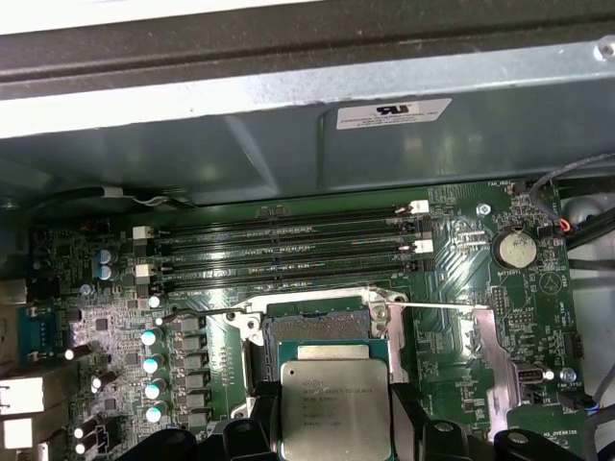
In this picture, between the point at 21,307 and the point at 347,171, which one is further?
the point at 21,307

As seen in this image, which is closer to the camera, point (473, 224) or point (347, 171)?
point (347, 171)

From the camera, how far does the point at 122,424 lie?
21.2 cm

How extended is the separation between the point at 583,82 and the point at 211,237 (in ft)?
0.599

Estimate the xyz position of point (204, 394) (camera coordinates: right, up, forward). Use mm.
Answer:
(-56, -87, 206)

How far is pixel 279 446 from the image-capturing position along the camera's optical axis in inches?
5.45

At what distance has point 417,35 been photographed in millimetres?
66

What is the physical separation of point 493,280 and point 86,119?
20.7 centimetres

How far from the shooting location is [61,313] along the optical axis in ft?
0.710

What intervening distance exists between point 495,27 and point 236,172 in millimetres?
111

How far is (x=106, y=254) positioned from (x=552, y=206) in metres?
0.251

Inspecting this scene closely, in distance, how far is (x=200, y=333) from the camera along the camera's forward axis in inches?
8.35

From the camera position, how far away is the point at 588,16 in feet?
0.215

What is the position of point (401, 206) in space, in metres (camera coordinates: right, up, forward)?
(0.052, 0.016, 0.210)

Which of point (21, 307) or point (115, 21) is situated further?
point (21, 307)

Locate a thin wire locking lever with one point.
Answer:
[207, 313]

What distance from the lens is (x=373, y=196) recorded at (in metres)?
0.213

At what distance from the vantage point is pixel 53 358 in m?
0.212

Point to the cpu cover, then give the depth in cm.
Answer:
[492, 351], 20.7 cm
